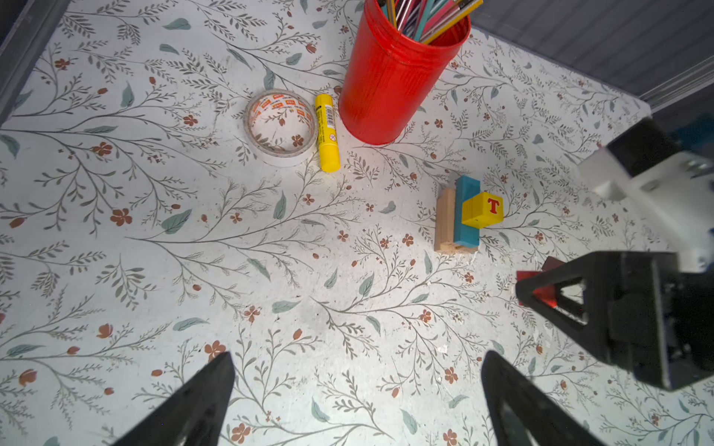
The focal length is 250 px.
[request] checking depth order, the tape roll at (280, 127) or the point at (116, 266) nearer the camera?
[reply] the point at (116, 266)
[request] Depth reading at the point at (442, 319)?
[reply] 337 mm
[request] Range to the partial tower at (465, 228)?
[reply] 329 mm
